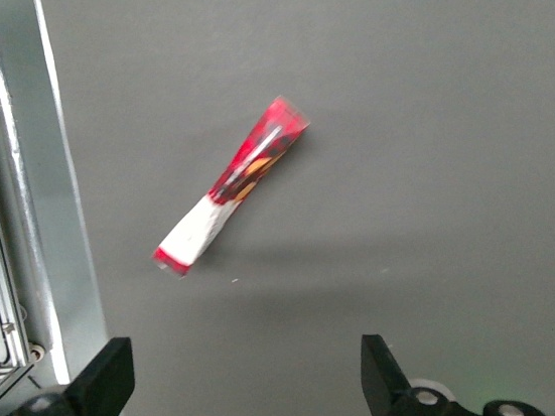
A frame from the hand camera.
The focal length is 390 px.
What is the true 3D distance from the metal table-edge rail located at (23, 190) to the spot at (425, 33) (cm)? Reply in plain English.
The estimated distance from the spot at (425, 33) to the metal table-edge rail located at (23, 190) is 125.1 cm.

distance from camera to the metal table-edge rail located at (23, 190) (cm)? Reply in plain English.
In this image, the depth of the metal table-edge rail located at (23, 190) is roughly 122.6 cm.

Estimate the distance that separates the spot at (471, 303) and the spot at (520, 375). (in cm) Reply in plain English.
The distance from the spot at (471, 303) to the spot at (520, 375) is 13.7 cm.

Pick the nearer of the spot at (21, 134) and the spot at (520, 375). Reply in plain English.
For the spot at (21, 134) versus the spot at (520, 375), closer to the camera is the spot at (520, 375).

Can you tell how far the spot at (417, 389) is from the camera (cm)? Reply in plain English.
Along the camera's viewing axis, the spot at (417, 389) is 10.7 cm out.

